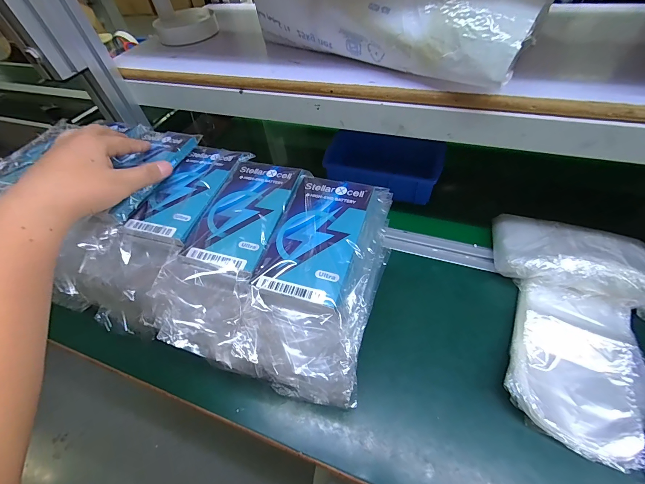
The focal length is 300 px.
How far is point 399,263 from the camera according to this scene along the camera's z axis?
455mm

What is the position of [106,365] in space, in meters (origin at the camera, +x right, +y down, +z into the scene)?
(-0.288, 0.164, 0.400)

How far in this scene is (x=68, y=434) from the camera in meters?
1.061

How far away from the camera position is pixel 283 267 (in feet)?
0.849

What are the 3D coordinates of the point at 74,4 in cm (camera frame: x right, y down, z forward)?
(-30.8, -29.6, 37.4)

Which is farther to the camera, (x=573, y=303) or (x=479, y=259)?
(x=479, y=259)

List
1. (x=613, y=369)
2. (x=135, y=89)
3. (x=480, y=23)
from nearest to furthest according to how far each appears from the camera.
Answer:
1. (x=480, y=23)
2. (x=613, y=369)
3. (x=135, y=89)

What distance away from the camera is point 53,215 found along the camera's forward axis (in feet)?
0.751

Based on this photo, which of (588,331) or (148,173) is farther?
(588,331)

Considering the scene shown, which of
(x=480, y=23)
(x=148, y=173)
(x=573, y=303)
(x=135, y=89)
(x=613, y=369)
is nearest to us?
(x=480, y=23)

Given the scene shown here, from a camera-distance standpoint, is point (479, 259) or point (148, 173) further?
point (479, 259)

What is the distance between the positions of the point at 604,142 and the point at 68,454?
1605 mm

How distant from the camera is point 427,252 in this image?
47.6 cm

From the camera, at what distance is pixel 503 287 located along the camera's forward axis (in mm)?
422

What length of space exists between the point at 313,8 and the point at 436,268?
0.371 metres

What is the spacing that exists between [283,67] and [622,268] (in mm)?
493

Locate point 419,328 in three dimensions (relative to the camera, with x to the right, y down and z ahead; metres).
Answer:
(0.132, 0.117, 0.407)

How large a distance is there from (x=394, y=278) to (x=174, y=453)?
3.311 feet

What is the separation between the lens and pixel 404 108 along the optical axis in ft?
1.114

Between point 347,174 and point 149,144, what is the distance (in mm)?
307

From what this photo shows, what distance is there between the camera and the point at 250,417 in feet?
1.181

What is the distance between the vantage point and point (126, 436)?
949 mm

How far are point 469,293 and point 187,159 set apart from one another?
412mm
